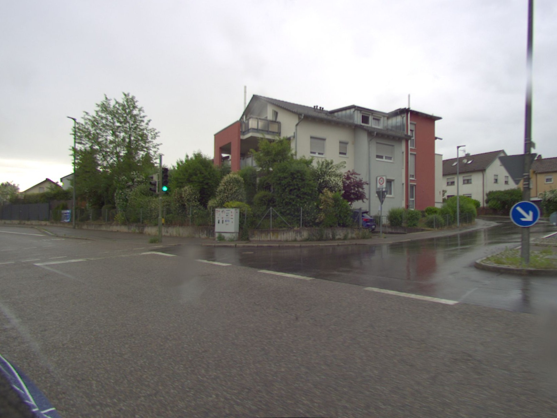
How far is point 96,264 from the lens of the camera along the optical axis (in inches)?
391

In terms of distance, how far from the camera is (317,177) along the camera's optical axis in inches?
759

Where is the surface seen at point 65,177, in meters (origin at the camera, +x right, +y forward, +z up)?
(-42.87, 72.41, 6.22)

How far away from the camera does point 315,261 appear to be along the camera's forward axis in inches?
657

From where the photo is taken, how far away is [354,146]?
27.5 m

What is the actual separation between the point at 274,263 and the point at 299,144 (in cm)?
1103

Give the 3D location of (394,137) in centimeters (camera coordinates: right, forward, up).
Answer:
(940, 2762, 560)

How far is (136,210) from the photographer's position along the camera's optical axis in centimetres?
2282

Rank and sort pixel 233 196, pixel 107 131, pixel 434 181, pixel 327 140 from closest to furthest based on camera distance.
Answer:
pixel 233 196 → pixel 327 140 → pixel 107 131 → pixel 434 181

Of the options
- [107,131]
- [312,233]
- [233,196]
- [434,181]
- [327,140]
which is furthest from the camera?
[434,181]

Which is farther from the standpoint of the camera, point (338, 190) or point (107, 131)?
point (107, 131)

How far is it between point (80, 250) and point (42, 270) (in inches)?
173

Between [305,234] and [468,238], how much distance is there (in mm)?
18989

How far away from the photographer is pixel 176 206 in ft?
63.8

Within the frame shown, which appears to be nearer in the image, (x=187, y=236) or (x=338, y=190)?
(x=187, y=236)

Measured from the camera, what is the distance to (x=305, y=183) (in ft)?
55.8

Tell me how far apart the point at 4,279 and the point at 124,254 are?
4.33 metres

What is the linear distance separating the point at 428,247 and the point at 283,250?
42.1 feet

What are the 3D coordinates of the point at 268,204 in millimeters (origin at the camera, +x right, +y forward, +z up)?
(-491, 18188, 211)

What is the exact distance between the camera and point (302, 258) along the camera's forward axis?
1633 cm

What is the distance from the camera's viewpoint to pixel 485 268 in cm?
798

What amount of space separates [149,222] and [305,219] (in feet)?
32.9

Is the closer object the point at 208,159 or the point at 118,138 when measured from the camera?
the point at 208,159
